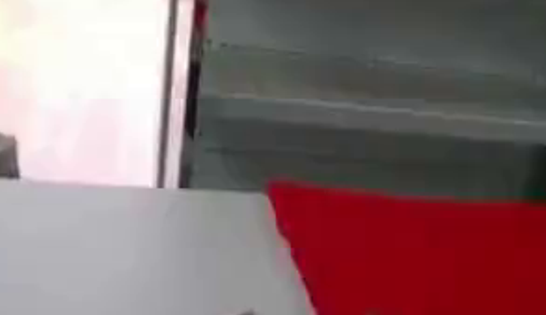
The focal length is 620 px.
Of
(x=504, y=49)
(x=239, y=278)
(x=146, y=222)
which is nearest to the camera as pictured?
(x=239, y=278)

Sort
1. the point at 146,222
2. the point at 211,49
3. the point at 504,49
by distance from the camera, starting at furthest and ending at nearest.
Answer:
1. the point at 504,49
2. the point at 211,49
3. the point at 146,222

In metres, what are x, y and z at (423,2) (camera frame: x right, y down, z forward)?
(0.332, -0.340, 1.366)

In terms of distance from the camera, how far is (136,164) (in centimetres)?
156.6

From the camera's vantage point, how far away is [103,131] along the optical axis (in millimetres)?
1526

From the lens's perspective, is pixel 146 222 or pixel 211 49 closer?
pixel 146 222

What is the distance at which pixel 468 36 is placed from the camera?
141.3 cm

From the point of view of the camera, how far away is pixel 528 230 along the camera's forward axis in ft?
1.480

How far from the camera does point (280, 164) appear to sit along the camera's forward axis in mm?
1403

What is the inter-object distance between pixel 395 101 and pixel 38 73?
861 millimetres

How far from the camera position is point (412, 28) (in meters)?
1.380

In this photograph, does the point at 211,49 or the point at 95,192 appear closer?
the point at 95,192

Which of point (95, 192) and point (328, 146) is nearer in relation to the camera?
point (95, 192)

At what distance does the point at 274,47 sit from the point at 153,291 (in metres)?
1.082

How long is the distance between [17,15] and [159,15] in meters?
0.322

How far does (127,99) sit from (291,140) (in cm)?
42.7

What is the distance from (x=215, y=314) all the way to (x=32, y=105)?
52.25 inches

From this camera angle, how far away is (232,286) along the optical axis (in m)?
0.324

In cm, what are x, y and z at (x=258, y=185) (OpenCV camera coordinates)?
(-3.4, 6.5, 140.7)

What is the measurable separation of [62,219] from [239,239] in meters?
0.107

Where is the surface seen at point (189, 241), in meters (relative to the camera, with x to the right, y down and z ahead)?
(-0.050, 0.050, 0.363)

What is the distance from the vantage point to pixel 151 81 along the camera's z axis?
4.919 feet

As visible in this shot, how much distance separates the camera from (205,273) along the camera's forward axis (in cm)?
33.3
